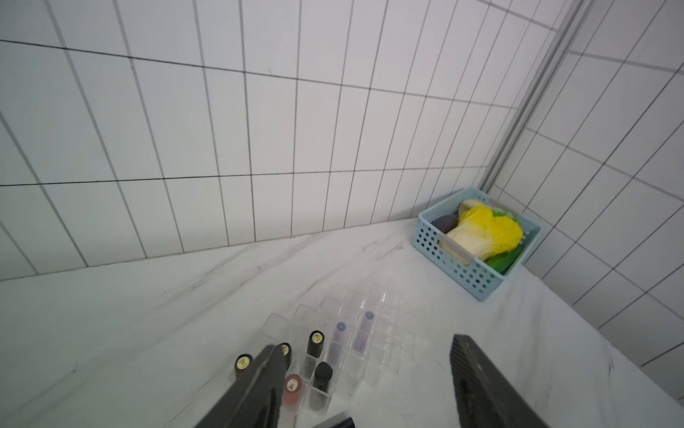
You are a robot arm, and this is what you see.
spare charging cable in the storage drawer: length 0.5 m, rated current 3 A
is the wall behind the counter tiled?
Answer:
Yes, it's covered in pale tiles with dark grout lines.
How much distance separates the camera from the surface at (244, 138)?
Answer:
Its depth is about 421 mm.
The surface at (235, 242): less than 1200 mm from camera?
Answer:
Yes
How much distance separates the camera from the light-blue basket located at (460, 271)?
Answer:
I'd estimate 487 mm.
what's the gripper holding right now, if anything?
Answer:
Nothing, it's empty
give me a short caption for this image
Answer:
A clear organizer with small tubes and a blue basket of produce sit on a pale, veined counter.
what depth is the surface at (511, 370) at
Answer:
Depth: 384 mm.
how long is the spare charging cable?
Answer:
0.5 m
